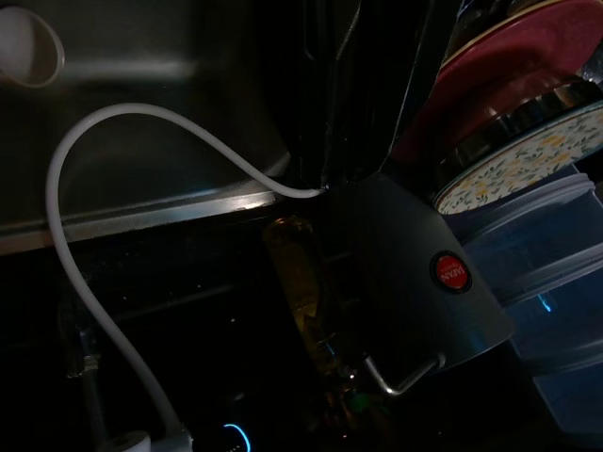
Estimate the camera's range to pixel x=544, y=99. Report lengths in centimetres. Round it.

32

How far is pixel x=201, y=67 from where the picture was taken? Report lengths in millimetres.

496

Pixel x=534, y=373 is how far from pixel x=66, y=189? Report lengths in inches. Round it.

25

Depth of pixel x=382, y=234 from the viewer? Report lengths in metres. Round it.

0.43

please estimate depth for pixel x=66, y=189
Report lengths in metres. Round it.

0.41

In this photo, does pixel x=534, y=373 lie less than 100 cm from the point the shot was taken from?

yes

